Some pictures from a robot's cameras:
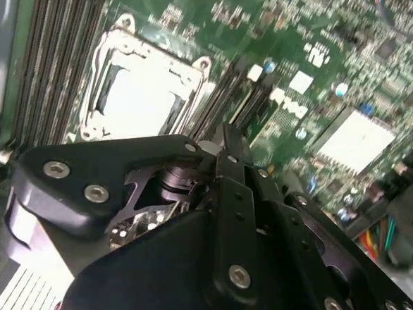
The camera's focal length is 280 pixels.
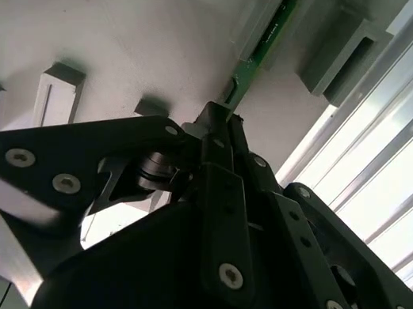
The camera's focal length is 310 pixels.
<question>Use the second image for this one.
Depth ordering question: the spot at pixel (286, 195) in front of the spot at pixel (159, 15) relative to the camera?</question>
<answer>yes</answer>
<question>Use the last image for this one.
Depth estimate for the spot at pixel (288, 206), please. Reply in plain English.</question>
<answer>Estimated at 0.097 meters.</answer>
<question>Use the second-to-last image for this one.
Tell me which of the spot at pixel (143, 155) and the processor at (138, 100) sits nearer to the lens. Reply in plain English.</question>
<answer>Closer: the spot at pixel (143, 155)</answer>
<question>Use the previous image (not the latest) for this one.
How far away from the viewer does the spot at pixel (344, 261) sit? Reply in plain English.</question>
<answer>0.096 meters, roughly.</answer>
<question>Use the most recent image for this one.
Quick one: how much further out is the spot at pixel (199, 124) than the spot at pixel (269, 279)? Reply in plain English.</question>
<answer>About 0.069 meters.</answer>
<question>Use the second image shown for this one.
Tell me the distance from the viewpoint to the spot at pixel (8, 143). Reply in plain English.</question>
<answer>0.072 meters or so.</answer>
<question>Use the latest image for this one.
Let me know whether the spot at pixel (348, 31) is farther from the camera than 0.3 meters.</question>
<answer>no</answer>
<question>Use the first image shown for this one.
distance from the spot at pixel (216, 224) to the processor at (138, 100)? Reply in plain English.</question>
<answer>I'd say 0.144 meters.</answer>
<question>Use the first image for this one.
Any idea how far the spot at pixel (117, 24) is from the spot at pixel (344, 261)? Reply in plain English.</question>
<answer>Just about 0.179 meters.</answer>
